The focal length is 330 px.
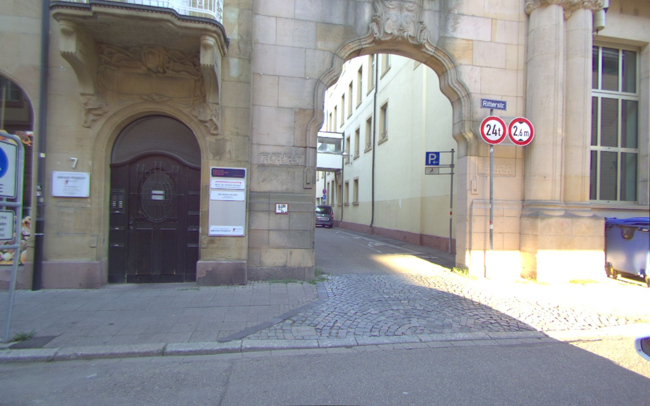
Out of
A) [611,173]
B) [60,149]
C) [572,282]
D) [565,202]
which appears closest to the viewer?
[60,149]

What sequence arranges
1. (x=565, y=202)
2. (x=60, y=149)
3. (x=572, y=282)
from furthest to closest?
(x=565, y=202)
(x=572, y=282)
(x=60, y=149)

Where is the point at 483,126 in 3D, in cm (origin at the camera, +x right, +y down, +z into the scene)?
(331, -162, 707)

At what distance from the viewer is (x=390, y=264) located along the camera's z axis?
8120 millimetres

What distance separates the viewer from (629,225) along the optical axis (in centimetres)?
693

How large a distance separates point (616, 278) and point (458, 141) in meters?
4.43

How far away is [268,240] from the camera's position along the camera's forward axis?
21.1 feet

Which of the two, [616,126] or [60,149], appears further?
[616,126]

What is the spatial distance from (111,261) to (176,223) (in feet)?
4.09

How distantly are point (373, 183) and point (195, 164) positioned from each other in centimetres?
1272

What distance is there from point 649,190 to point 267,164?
918 cm

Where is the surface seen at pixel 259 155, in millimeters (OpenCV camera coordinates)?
(-1326, -934, 6526)

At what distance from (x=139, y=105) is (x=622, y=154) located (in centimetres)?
1137

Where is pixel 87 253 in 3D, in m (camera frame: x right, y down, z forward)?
(-4.05, 0.78, 5.63)

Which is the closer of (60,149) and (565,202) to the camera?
(60,149)

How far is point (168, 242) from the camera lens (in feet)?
20.3

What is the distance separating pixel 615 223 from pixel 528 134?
2.66m

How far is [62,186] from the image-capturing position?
5583 millimetres

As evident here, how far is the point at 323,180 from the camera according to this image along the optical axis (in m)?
33.8

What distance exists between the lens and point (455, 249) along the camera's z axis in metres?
7.51

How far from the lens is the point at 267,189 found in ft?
21.6

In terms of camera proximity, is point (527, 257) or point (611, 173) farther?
point (611, 173)

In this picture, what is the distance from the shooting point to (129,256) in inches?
238
